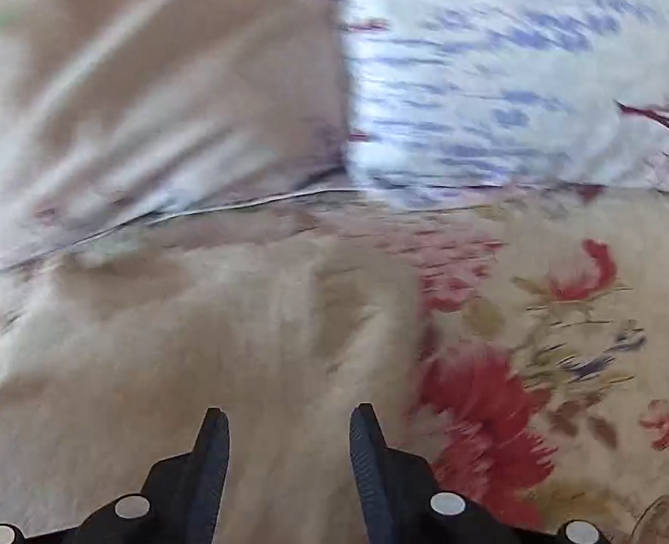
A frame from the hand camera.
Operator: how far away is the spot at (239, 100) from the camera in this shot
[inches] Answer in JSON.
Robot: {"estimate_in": 10.5}
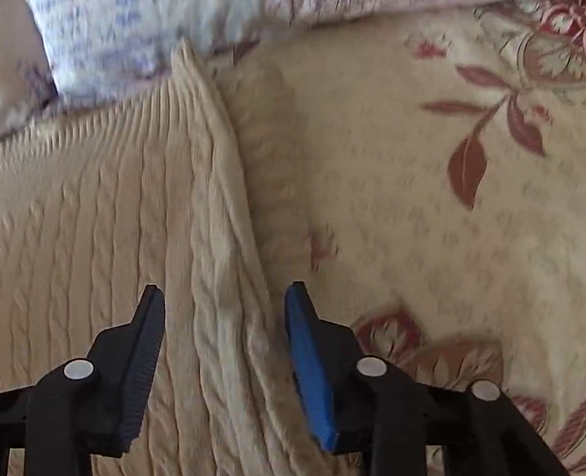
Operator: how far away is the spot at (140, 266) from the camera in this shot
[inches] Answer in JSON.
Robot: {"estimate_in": 6.5}
